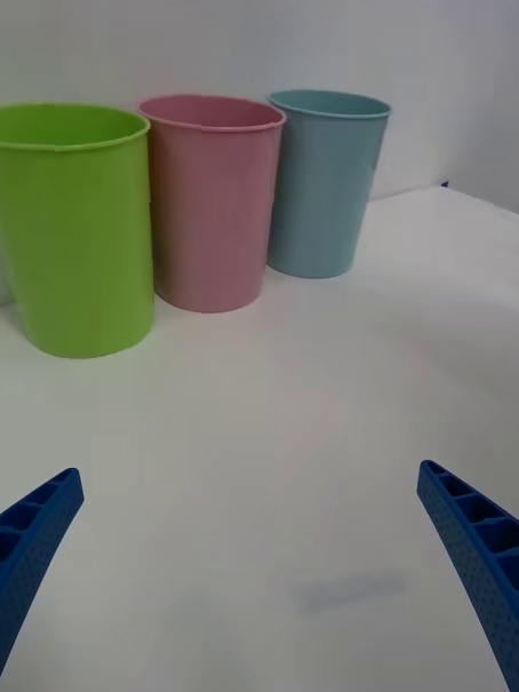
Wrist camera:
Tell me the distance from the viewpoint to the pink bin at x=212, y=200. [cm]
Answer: 48.6
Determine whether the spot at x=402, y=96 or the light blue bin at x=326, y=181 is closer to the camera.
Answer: light blue bin at x=326, y=181
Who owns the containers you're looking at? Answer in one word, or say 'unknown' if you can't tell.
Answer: Unknown
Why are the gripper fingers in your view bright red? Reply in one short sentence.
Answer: They aren't red; the gripper fingers are blue.
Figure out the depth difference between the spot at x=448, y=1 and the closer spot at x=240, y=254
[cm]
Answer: 21.0
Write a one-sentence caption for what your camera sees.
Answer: Three colourful bins stand in a row on a white surface in front of a gripper's blue fingers.
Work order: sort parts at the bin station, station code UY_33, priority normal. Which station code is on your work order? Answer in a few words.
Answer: Station code UY_33
